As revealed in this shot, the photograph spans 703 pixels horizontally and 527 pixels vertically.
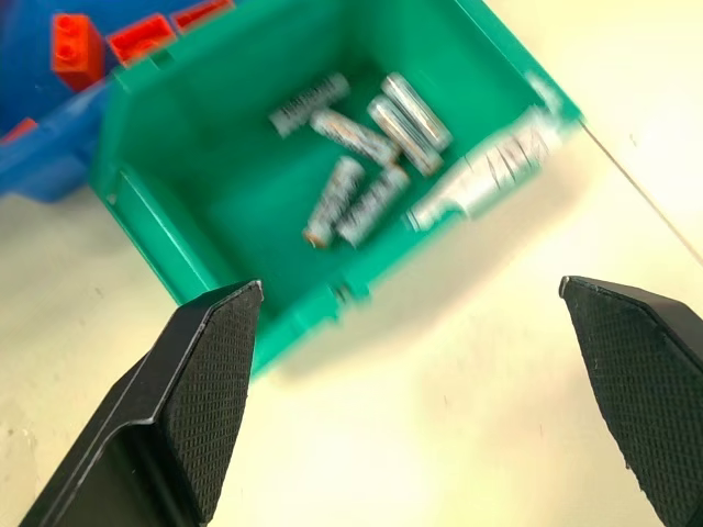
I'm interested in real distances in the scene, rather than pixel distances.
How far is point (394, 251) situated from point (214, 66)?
0.375ft

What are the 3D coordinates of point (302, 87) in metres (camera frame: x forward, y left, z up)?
(0.255, 0.025, 0.104)

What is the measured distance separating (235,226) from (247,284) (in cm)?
15.3

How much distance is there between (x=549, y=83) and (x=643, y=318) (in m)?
0.15

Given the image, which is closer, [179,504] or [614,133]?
[179,504]

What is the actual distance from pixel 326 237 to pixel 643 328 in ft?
0.58

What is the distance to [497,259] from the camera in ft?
0.80

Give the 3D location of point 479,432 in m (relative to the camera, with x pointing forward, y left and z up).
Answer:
(0.225, -0.070, -0.088)

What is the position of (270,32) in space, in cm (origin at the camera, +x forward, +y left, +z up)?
(19.6, 3.4, 10.5)

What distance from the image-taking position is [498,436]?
224 mm

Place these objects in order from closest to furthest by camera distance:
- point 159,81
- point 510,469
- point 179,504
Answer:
point 179,504
point 159,81
point 510,469

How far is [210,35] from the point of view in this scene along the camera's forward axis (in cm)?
17.8

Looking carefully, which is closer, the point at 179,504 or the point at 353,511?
the point at 179,504

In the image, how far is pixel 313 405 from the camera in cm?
22.0

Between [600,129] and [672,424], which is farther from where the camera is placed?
[600,129]

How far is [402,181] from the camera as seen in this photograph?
24.5cm

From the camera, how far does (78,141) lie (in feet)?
0.61

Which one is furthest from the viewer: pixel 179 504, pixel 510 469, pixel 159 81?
pixel 510 469

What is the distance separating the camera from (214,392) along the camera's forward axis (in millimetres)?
72

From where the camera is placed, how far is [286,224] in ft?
0.81

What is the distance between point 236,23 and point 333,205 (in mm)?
97

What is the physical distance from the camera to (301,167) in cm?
25.2

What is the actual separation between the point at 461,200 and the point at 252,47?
118 millimetres
